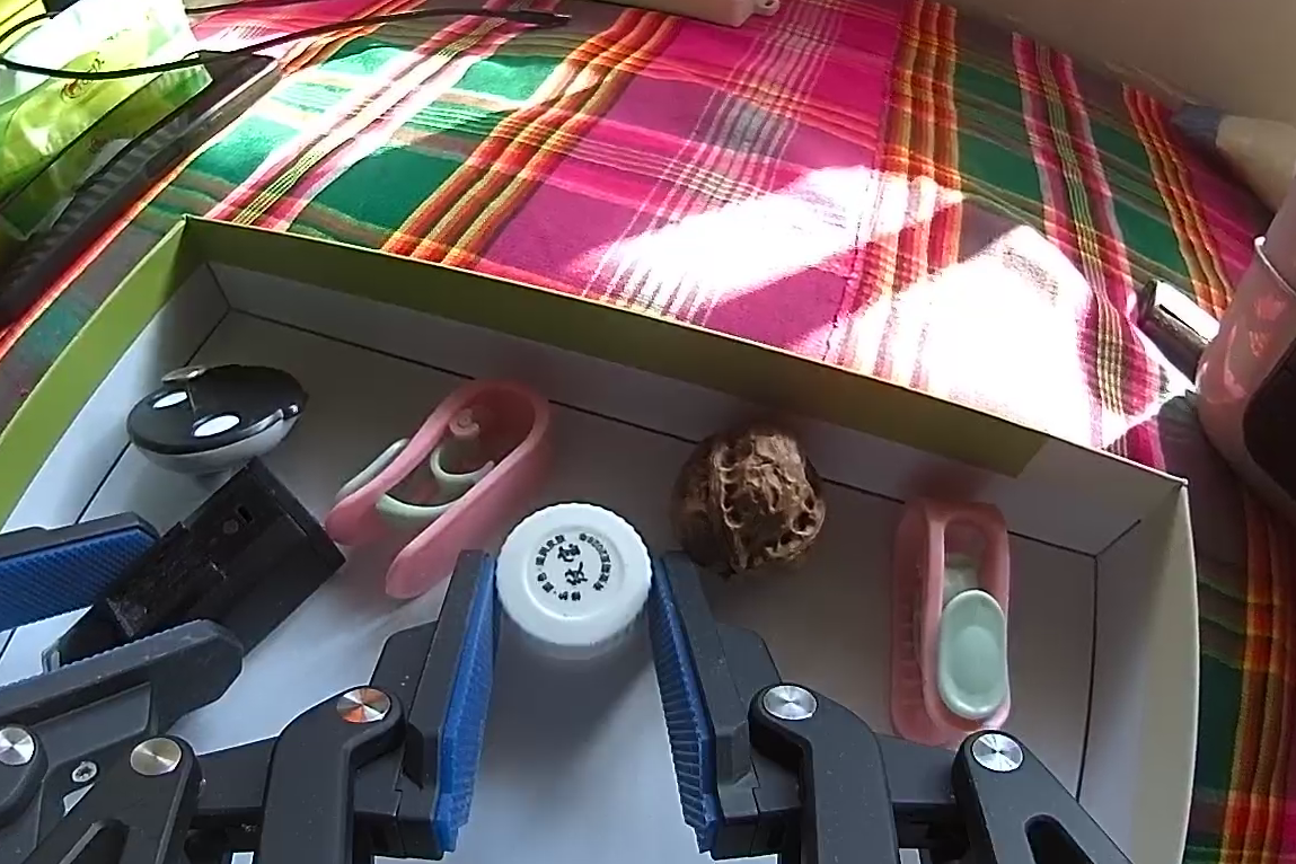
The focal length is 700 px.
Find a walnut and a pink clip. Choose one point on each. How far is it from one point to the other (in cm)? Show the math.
Walnut: pixel (750, 494), depth ≈ 11.3 cm
Pink clip: pixel (493, 422), depth ≈ 13.7 cm
Difference in the image plane ≈ 4.7 cm
Depth difference = 13.7 - 11.3 = 2.4 cm
Total distance = √(difference in the image plane² + depth difference²) = √(4.7² + 2.4²) = 5.3 cm
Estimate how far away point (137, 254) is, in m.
0.20
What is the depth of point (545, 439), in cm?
13.4
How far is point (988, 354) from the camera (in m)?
0.17
